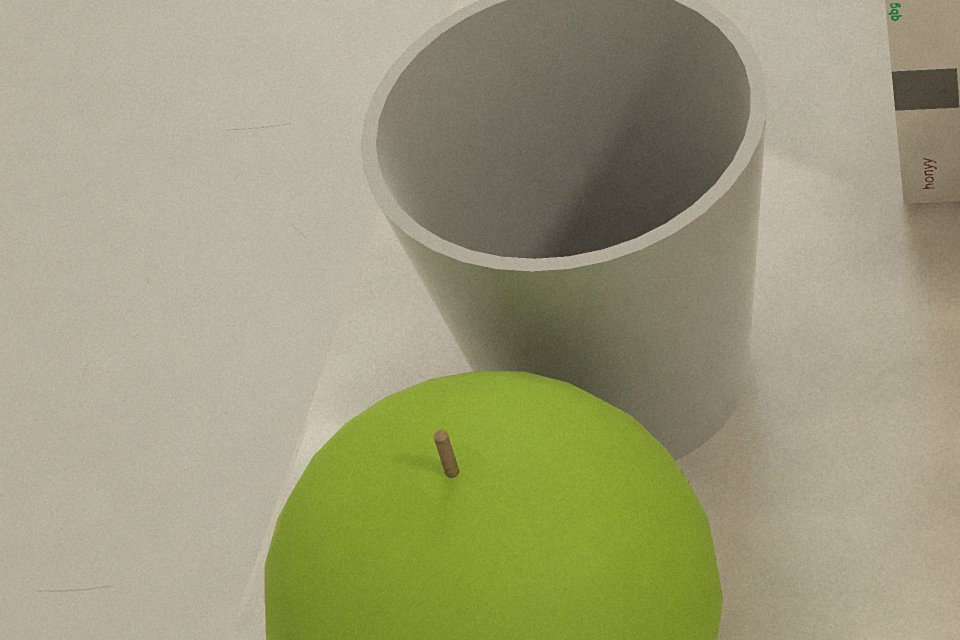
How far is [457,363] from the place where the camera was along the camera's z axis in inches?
22.12

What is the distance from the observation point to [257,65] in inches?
72.63

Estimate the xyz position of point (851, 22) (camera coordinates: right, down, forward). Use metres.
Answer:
(0.086, -0.069, 0.607)

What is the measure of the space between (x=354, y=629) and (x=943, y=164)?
0.187 metres

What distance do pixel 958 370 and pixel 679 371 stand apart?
66 mm

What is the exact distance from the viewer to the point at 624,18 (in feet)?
1.704

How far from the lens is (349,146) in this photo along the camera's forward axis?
1.775m

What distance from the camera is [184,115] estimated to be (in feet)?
5.988

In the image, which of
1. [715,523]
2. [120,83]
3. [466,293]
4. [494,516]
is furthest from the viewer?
[120,83]

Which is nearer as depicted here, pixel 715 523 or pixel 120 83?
pixel 715 523

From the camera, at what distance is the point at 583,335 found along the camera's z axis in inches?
19.23

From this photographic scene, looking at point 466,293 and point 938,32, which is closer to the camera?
point 466,293

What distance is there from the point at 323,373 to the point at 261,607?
0.202ft

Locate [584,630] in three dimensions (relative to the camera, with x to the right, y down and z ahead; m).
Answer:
(0.017, 0.052, 0.436)

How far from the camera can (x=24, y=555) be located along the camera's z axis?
1.597 metres

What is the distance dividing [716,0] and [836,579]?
0.553 ft

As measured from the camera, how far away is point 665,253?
0.474m

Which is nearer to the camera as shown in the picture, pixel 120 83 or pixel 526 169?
pixel 526 169

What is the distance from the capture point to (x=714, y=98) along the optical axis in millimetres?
515

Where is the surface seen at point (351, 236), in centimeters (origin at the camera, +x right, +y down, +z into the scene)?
(-8.4, -5.5, 172.0)

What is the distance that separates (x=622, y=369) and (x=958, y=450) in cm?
7.4

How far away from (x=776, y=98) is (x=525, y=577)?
19.5 centimetres

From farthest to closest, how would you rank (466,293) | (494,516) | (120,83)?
(120,83) > (466,293) > (494,516)
